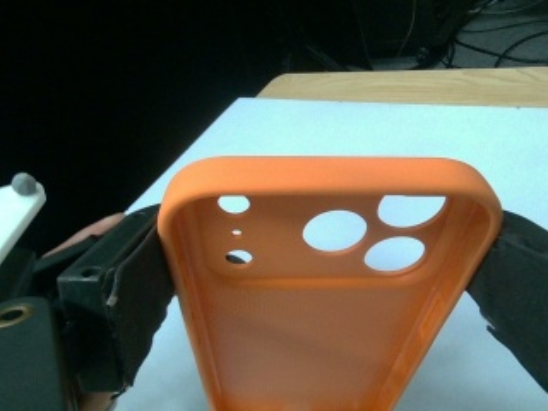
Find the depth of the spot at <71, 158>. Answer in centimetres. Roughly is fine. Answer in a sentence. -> The distance from the camera to the spot at <71, 158> is 92 centimetres.
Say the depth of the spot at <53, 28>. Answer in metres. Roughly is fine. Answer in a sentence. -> The camera is separated from the spot at <53, 28> by 0.85 metres.
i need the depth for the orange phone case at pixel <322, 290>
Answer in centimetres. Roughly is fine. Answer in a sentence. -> The depth of the orange phone case at pixel <322, 290> is 10 centimetres.
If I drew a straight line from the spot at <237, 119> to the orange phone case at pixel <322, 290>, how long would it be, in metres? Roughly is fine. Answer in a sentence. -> The Euclidean distance from the spot at <237, 119> to the orange phone case at pixel <322, 290> measures 0.48 metres.
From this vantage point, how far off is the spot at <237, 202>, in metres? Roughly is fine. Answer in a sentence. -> The depth of the spot at <237, 202> is 0.42 metres.
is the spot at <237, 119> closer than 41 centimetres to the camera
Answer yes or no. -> no
